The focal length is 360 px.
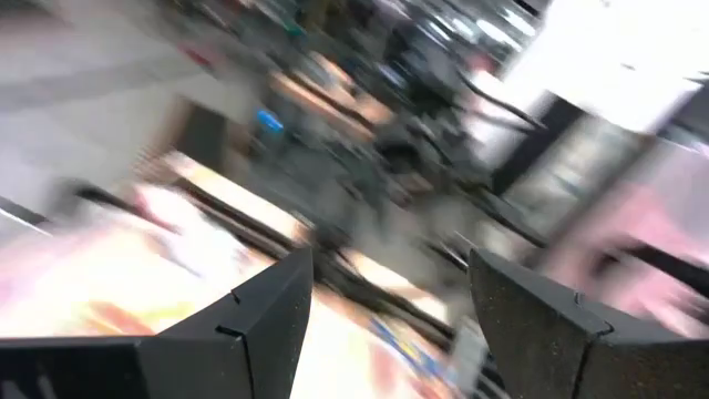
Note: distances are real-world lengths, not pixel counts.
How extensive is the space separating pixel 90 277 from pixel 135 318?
12.5 cm

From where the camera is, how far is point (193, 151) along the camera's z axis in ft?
7.879

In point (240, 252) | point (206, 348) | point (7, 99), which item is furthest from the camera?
point (7, 99)

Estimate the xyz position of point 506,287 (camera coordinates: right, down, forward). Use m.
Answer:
(0.034, 0.020, 0.083)

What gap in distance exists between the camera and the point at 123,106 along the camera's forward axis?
2.368 meters

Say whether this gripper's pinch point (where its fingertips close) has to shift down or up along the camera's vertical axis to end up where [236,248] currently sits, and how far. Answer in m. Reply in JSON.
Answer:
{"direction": "down", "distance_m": 0.076}

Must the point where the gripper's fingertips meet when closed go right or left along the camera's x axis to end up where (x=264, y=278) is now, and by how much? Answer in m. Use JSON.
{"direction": "left", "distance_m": 0.032}

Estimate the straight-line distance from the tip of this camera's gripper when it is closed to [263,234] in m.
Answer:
0.736

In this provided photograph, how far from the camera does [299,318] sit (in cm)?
9.0

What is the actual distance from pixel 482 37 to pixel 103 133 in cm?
345.0

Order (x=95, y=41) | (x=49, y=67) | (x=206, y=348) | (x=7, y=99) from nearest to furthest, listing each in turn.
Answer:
(x=206, y=348), (x=7, y=99), (x=49, y=67), (x=95, y=41)

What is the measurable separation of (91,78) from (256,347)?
3.109m

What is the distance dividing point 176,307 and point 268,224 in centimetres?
39.6

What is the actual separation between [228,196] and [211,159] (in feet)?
5.760

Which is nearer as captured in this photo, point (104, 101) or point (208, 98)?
point (104, 101)

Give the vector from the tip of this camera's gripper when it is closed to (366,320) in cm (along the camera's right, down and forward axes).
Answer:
(0.7, 23.9, 67.3)

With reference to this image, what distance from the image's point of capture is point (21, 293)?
44.9 centimetres

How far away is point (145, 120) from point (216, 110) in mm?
757

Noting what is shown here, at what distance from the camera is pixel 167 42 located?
3.620 meters

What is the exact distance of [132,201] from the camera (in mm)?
673

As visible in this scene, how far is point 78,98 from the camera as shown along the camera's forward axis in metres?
2.181

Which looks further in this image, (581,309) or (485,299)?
(485,299)

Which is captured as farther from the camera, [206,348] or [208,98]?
[208,98]

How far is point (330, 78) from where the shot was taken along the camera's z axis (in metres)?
2.354

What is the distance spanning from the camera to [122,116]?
2281 mm

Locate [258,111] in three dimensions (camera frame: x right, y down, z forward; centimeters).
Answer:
(-73.8, -67.9, 265.8)

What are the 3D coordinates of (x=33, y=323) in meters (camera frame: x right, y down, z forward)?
(-0.398, 0.148, 0.436)
